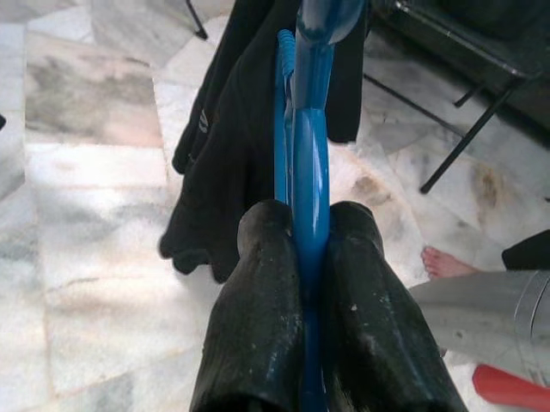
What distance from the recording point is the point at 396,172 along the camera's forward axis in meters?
1.014

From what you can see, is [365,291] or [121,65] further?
[121,65]

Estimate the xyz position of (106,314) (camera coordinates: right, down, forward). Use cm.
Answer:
(-33.7, 21.4, 68.2)

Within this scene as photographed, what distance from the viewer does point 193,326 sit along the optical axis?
0.724 m

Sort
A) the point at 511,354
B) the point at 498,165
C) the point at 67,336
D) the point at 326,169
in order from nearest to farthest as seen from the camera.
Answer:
1. the point at 326,169
2. the point at 511,354
3. the point at 67,336
4. the point at 498,165

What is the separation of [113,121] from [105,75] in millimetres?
158

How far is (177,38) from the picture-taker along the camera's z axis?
103.6cm

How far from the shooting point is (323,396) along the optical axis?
0.070 meters

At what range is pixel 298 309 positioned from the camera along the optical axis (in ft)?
0.200

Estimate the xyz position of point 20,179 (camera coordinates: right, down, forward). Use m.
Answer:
(-0.562, -0.061, 0.752)

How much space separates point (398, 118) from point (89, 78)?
919mm

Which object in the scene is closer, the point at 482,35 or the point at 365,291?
the point at 365,291

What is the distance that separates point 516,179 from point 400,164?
0.413 m

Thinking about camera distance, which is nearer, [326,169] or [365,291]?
[365,291]

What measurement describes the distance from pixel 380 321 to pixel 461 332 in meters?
0.316

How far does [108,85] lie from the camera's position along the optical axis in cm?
91.3

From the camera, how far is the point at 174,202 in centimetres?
81.6

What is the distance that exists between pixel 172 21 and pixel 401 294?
3.979ft

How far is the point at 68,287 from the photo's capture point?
2.242ft

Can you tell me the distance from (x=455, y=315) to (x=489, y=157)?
997 mm

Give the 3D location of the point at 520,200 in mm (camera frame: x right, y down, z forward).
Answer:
(774, -22, 1074)

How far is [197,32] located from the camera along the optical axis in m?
1.064

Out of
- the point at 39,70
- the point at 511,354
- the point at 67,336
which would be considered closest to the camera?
the point at 511,354
